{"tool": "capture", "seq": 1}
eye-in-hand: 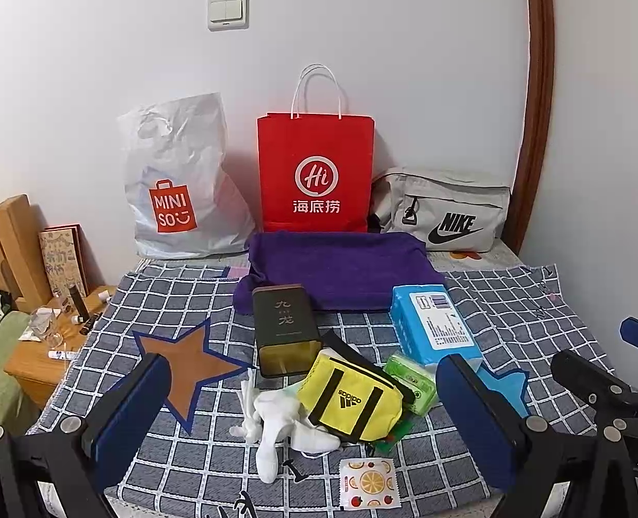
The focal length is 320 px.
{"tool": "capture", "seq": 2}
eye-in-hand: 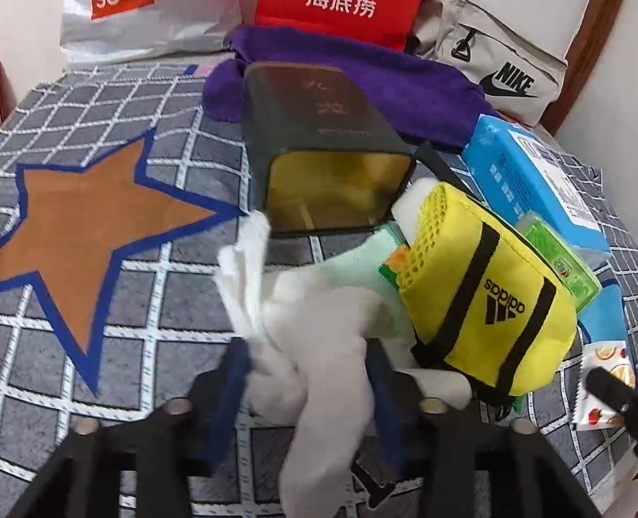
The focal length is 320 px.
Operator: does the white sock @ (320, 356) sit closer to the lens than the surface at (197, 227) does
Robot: Yes
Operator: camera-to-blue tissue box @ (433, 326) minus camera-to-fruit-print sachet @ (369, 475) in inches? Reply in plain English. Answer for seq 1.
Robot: The extra depth of the blue tissue box @ (433, 326) over the fruit-print sachet @ (369, 475) is 5 inches.
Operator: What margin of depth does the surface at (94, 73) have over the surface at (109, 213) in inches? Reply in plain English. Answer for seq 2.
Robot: The depth of the surface at (94, 73) minus the depth of the surface at (109, 213) comes out to 4 inches.
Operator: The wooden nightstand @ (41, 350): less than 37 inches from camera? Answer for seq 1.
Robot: Yes
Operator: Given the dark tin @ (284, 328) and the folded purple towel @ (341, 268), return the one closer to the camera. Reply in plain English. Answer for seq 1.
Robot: Looking at the dark tin @ (284, 328) and the folded purple towel @ (341, 268), what sits nearer the lens is the dark tin.
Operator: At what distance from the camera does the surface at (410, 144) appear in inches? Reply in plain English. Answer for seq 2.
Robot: The camera sees the surface at (410, 144) at a depth of 11 inches.
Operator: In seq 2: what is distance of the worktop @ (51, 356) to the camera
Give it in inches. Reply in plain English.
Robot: The camera sees the worktop @ (51, 356) at a depth of 4 inches.
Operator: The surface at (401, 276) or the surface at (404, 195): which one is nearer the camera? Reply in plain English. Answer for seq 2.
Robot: In the depth comparison of the surface at (401, 276) and the surface at (404, 195), the closer one is the surface at (401, 276).
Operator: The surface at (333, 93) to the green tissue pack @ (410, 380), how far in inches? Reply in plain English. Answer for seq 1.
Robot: The actual distance between the surface at (333, 93) and the green tissue pack @ (410, 380) is close to 24 inches.
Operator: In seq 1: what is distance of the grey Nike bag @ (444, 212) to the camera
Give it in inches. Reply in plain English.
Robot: The z-distance from the camera to the grey Nike bag @ (444, 212) is 26 inches.
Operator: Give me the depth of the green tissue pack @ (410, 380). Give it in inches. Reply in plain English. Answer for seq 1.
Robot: The depth of the green tissue pack @ (410, 380) is 13 inches.
